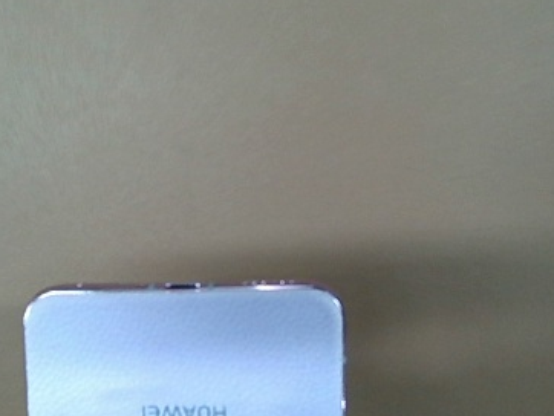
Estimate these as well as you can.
[request] depth from camera for the spot at pixel x=245, y=331
(in cm) Leave out the unit.
[reply] 13.3
[request] How far off is the spot at pixel x=482, y=164 from whoever took this picture in cm? Leave out the unit.
[reply] 23.3
[request] Which one is closer to the lens, the spot at pixel x=89, y=334 or the spot at pixel x=531, y=113, in this image?
[reply] spot at pixel x=89, y=334
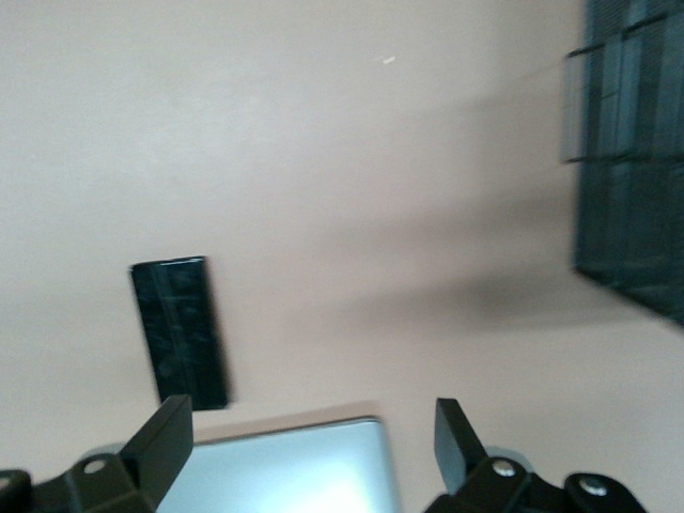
[request] depth from camera for the spot at pixel x=504, y=374
(in cm) Leave out the unit.
[reply] 41.4
[request] How far off is the spot at pixel x=232, y=361 from whoever took this picture in cm? Leave out the unit.
[reply] 41.4
[request] Which one is closer to the lens, the spot at pixel x=348, y=389 or the spot at pixel x=414, y=136, in this image?
[reply] spot at pixel x=414, y=136
